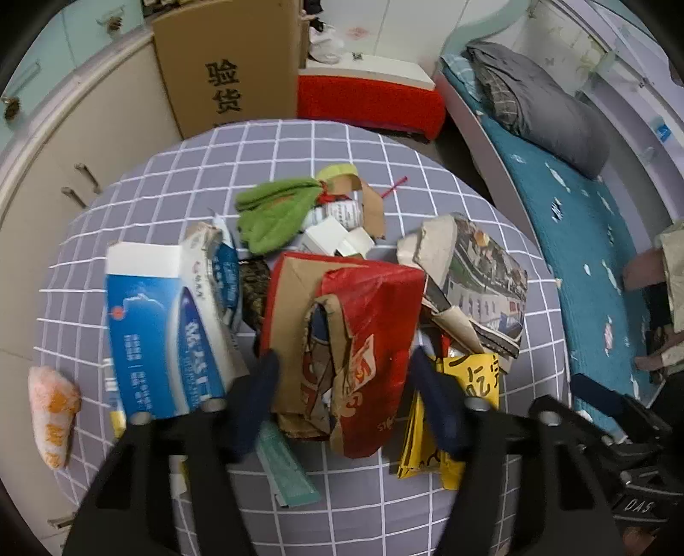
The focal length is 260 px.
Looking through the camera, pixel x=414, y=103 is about 105.9 centimeters away.
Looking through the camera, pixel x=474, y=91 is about 92.2 centimeters away.
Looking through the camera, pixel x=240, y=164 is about 22.9 centimeters away.
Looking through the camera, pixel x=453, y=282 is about 17.4 centimeters away.
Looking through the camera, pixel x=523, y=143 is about 84.9 centimeters away.
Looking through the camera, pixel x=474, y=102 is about 91.0 centimeters away.
